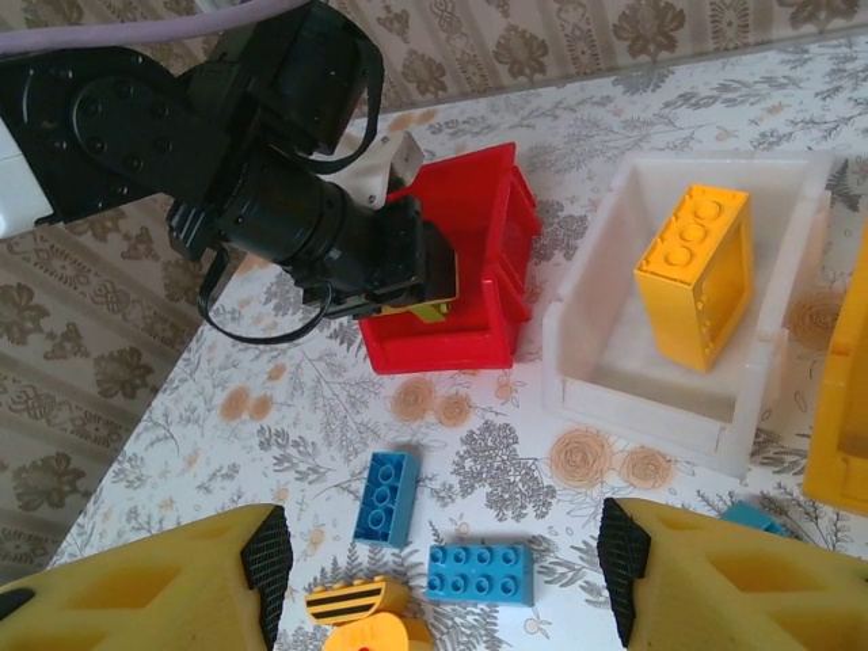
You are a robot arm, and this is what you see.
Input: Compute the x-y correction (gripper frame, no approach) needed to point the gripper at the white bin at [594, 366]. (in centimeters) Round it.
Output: 11 centimeters right, 11 centimeters down
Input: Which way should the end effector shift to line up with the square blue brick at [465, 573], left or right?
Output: right
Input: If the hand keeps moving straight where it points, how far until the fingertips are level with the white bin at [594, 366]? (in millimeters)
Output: roughly 252 millimeters
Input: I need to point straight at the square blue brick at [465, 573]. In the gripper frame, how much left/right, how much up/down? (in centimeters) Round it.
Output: 2 centimeters right, 20 centimeters down
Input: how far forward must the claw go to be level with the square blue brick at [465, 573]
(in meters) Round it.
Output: roughly 0.16 meters
